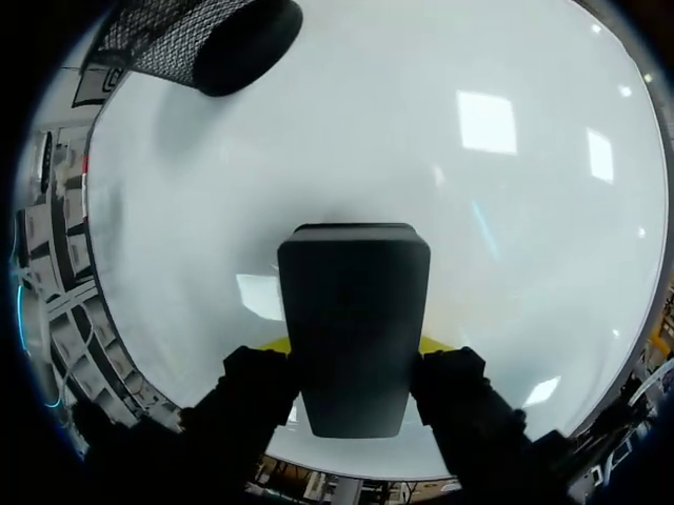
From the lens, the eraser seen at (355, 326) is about 78 mm away.
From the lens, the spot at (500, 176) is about 78 mm away.
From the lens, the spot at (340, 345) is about 80 mm away.
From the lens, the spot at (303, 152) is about 94 mm away.
